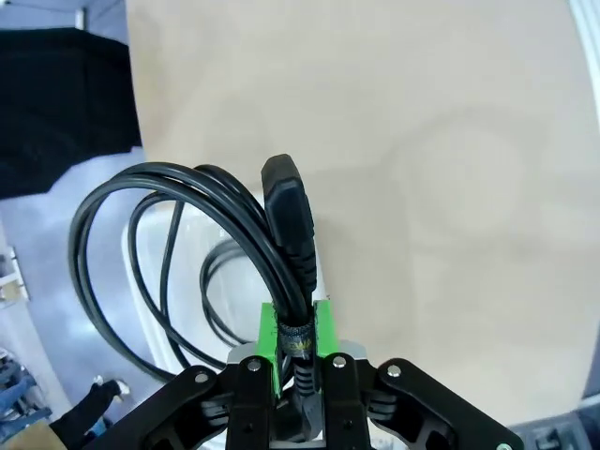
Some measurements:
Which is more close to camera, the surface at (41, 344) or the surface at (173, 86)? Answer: Going with the surface at (173, 86).
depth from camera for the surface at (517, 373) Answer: Close to 35.6 cm.
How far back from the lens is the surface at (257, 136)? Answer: It's 39.3 cm away.
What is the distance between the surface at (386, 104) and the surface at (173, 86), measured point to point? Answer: Around 27.9 cm, point to point.
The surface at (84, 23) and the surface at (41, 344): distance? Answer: Somewhere around 257.3 cm.
